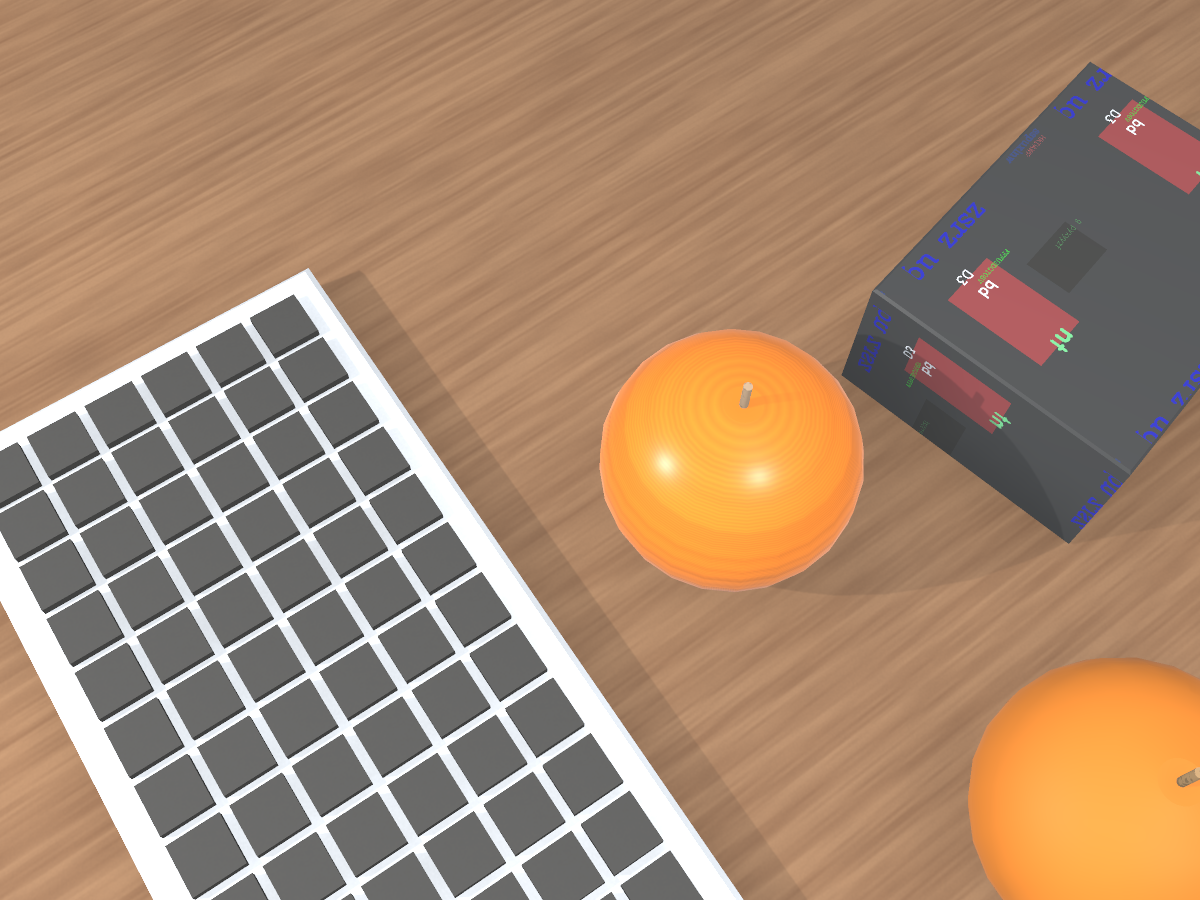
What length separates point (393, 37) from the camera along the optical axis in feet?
1.636

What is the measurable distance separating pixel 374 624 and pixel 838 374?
17.1cm

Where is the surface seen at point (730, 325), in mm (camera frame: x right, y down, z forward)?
(44, -42, 447)

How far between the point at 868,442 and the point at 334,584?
173mm

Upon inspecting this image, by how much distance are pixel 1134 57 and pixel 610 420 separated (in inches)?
10.59

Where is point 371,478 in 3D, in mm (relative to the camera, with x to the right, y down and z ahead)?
(-69, 9, 403)

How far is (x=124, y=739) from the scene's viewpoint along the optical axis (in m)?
0.368

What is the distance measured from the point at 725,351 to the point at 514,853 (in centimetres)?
14.6

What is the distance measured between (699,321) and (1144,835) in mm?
213

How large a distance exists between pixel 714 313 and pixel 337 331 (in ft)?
0.408

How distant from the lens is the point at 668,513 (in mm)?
358

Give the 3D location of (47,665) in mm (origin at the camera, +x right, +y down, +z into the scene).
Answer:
(-157, 61, 380)

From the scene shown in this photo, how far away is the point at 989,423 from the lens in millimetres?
398

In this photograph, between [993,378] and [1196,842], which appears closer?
[1196,842]

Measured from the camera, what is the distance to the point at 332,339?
427mm

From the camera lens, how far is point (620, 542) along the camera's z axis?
1.356 ft

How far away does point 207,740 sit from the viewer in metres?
0.371

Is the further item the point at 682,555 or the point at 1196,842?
the point at 682,555

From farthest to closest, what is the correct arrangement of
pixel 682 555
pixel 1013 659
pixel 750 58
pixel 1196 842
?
pixel 750 58 → pixel 1013 659 → pixel 682 555 → pixel 1196 842

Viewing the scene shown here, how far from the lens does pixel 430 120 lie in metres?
0.482

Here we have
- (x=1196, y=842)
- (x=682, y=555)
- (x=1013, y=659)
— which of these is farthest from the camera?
(x=1013, y=659)

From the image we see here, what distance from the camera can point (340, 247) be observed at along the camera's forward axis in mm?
458
